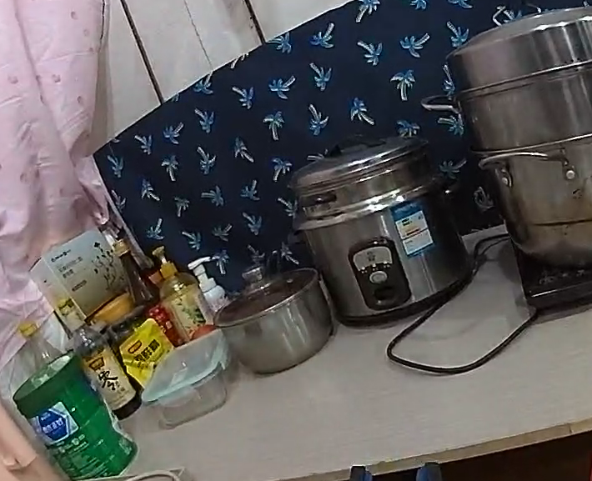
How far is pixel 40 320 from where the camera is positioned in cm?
97.0

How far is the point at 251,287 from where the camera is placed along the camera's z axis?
826 millimetres

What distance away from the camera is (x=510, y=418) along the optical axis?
0.45 metres

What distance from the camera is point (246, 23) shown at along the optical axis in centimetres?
109.2

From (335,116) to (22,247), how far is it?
2.252 ft

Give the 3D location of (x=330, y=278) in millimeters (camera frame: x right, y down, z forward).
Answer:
(55, 59, 813)

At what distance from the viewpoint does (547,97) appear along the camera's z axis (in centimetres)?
53.1

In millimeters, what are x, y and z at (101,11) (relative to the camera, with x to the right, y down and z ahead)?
(-502, -592, 1149)

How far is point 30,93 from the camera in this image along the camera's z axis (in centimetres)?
96.7

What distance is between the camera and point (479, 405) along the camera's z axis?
1.625 feet

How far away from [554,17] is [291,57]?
1.824 feet

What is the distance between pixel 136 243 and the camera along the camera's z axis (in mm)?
1218

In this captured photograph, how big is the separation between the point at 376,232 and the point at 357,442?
316 mm

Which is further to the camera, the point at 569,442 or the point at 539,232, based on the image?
the point at 539,232

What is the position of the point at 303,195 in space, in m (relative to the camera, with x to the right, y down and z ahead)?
(0.010, -0.070, 0.798)

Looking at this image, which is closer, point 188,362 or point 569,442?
point 569,442

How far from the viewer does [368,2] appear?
89.7 cm

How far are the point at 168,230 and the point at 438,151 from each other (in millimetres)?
634

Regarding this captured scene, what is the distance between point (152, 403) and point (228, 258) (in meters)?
0.50

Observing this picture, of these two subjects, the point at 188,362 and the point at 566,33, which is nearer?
the point at 566,33

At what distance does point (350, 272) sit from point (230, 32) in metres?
0.67

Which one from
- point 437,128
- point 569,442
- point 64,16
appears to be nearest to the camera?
point 569,442

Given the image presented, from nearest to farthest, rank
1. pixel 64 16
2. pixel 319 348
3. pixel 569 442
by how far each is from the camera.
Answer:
pixel 569 442, pixel 319 348, pixel 64 16
